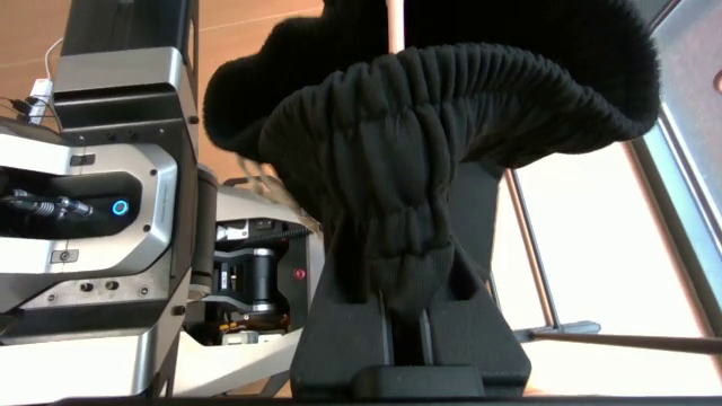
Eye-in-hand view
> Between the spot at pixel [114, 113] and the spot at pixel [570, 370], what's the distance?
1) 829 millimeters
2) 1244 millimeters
2)
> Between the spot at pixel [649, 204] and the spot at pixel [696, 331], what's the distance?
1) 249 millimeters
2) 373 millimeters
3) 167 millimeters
2)
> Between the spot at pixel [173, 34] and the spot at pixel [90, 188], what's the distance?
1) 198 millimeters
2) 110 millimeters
1)
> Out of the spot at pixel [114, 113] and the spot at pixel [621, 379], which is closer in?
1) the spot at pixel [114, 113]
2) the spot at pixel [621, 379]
1)
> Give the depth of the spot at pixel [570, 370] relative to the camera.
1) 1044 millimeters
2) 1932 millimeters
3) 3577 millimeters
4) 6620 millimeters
1)
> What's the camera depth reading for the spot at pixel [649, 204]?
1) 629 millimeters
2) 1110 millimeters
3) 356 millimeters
2)
